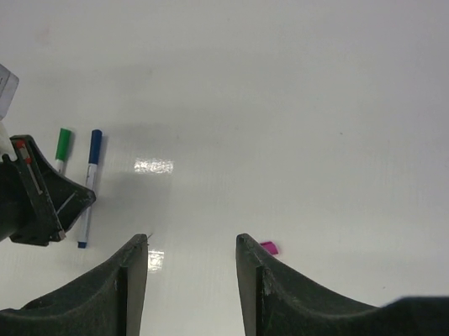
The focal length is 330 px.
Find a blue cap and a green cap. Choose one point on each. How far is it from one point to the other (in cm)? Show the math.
Blue cap: at (96, 134), depth ~ 39.6 cm
Green cap: at (64, 140), depth ~ 40.3 cm
Difference across the image ~ 4.2 cm
Depth difference = 40.3 - 39.6 = 0.7 cm
Distance = sqrt(difference across the image**2 + depth difference**2) = sqrt(4.2**2 + 0.7**2) = 4.3 cm
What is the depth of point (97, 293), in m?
0.08
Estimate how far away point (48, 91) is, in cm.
42.9
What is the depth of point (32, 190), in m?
0.27
